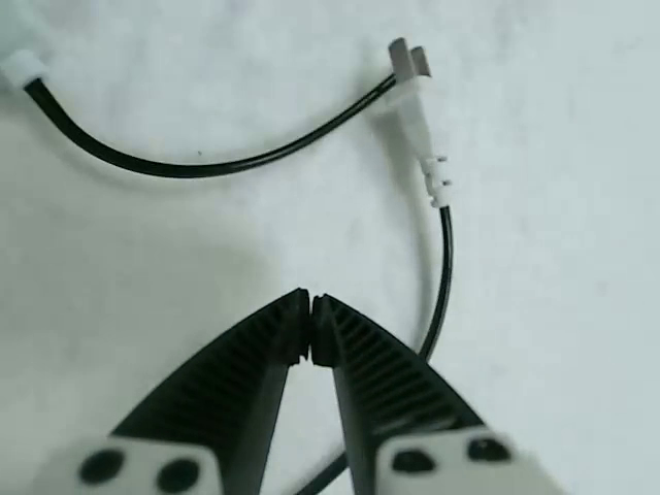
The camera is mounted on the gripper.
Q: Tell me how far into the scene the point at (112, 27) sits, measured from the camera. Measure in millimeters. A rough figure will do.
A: 144 mm
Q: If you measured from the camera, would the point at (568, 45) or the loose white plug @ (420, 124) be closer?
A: The loose white plug @ (420, 124)
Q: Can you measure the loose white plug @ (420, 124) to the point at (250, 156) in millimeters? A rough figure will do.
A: 54 mm
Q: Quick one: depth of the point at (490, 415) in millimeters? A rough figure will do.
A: 163 mm
